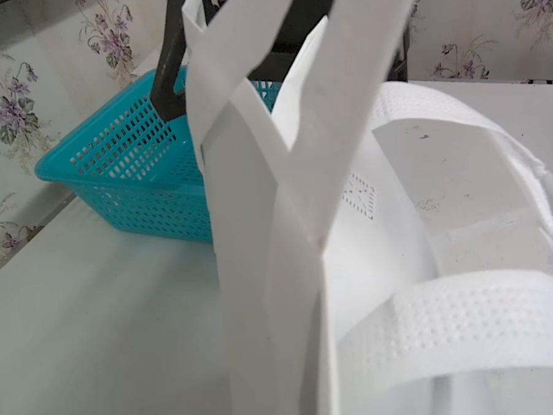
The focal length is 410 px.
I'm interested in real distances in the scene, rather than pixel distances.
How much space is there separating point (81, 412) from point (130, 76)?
1.802 feet

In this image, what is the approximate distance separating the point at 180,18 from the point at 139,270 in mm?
330

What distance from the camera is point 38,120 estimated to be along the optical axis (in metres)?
0.637

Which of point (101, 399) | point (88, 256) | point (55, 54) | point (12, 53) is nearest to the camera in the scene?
point (101, 399)

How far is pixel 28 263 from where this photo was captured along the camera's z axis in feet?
1.777

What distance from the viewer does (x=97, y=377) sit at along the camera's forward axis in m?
0.403

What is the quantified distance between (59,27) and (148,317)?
45.2 cm

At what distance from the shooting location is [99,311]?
46.3cm

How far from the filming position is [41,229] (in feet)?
2.101

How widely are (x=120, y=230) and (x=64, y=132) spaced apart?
0.697 feet

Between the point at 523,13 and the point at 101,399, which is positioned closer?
the point at 101,399

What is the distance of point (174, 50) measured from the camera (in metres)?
0.228

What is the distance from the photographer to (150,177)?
626 millimetres

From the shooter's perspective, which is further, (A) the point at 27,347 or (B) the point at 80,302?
(B) the point at 80,302

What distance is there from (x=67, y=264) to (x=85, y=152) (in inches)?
5.10

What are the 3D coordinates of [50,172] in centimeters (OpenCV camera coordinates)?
(-24.2, -3.4, 48.8)

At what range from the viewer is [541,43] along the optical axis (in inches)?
27.40

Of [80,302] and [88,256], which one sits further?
[88,256]

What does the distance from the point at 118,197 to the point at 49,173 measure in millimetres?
77

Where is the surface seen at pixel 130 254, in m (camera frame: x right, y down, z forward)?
(-0.171, 0.054, 0.519)

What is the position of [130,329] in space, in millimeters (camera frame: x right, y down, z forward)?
(-144, 117, 436)

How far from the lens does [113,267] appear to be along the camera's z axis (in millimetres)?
508

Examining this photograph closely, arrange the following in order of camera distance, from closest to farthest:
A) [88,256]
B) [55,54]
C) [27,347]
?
[27,347]
[88,256]
[55,54]
